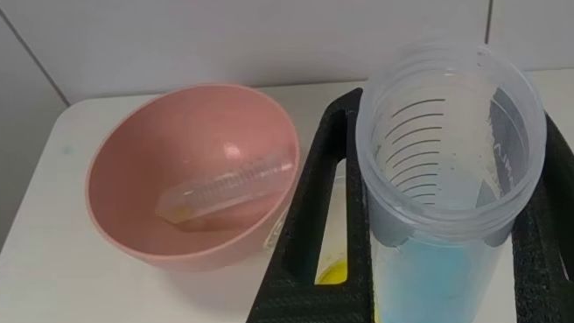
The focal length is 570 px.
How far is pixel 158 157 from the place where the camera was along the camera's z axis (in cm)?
47.3

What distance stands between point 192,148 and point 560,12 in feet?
1.078

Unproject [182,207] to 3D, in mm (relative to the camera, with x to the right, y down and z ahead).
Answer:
(-77, 34, 454)

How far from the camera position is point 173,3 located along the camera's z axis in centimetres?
46.9

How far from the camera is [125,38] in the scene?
505 millimetres

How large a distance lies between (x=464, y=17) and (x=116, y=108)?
332mm

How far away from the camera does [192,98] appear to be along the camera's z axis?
0.463 metres

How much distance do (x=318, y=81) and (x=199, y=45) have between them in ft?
0.369

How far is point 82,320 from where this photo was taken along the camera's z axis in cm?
45.2

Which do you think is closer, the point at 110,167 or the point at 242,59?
the point at 110,167

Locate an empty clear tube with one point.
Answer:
(227,191)

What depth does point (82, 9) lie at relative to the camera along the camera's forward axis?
48.0cm

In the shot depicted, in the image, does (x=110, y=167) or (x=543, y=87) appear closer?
(x=110, y=167)

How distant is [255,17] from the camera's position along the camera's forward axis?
475 mm

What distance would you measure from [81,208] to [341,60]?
0.252 m

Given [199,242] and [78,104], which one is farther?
[78,104]

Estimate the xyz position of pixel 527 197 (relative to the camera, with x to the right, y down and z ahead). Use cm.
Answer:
(4.1, 0.6, 9.1)

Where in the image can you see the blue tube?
[427, 291]

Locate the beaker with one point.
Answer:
(329, 272)

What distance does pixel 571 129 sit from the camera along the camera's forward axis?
0.456m
